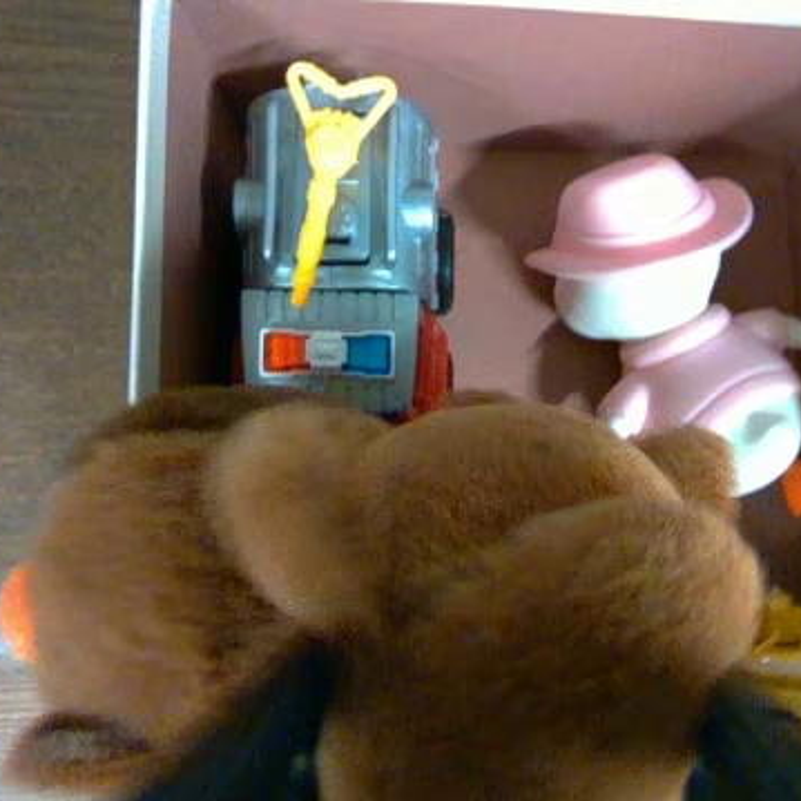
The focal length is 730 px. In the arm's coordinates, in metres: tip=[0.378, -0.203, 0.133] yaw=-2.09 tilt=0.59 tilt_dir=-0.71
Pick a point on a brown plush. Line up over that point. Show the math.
Brown plush: at (485, 498)
Where the gripper would land: (497, 659)
Offset right in the picture ≈ -0.003 m
Offset up in the picture ≈ 0.021 m
Picture right, in the arm's axes = (cos(yaw), sin(yaw)) = (cos(-2.09), sin(-2.09)) = (-0.496, -0.868)
Picture up, in the arm's axes = (-sin(yaw), cos(yaw)) = (0.868, -0.496)
Move = offset right × picture right + offset up × picture up = -0.003 × (-0.496, -0.868) + 0.021 × (0.868, -0.496) = (0.020, -0.008) m
New position = tip + move = (0.378, -0.203) + (0.020, -0.008) = (0.398, -0.211) m
Length of the move = √(0.020² + (-0.008)²) = 0.022 m
Already lined up (within 0.02 m)? 0.022 ≥ 0.02, so no
